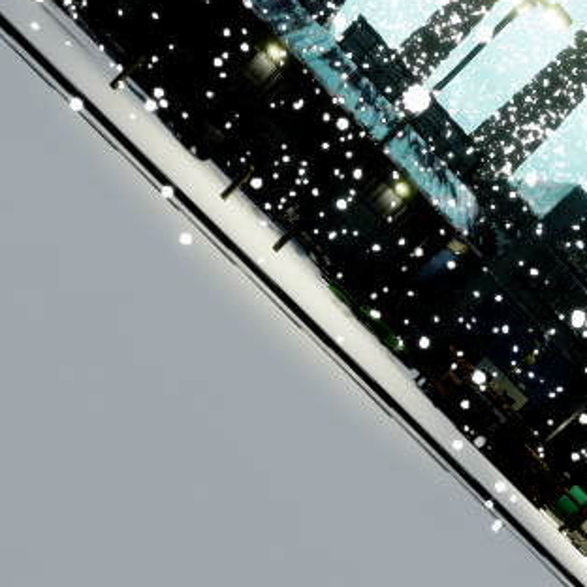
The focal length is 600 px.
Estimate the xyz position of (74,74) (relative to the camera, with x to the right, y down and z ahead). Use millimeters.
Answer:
(-4605, -4626, 12695)

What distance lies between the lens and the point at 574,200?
24839 mm

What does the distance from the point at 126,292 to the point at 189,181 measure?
8.20 meters

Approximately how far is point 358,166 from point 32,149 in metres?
10.6

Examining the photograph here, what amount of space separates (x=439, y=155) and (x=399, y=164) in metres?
10.1

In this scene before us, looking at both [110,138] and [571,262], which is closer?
[110,138]

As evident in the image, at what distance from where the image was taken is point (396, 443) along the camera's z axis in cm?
1119

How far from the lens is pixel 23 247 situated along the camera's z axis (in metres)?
5.08

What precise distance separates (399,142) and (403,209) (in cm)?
508

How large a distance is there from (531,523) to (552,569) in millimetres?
1669

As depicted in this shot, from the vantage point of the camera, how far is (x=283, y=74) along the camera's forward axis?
30523 millimetres

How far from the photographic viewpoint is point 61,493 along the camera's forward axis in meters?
3.17

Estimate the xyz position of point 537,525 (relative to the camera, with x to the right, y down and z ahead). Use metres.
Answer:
(6.58, 6.25, 16.20)

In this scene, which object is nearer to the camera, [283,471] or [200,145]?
[283,471]

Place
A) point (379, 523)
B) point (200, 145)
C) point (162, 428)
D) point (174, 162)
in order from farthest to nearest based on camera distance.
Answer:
point (200, 145) → point (174, 162) → point (379, 523) → point (162, 428)

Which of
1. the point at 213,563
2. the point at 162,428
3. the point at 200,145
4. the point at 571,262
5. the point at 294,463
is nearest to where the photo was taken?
the point at 213,563

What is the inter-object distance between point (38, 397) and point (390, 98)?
109 ft

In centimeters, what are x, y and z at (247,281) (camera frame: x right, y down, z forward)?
(-89, -25, 1182)

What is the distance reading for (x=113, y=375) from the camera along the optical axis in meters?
4.62

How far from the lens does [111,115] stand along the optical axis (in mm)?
12412

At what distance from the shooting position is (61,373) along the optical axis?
13.3ft

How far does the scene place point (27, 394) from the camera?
3.59 meters

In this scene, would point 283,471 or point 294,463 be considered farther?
point 294,463
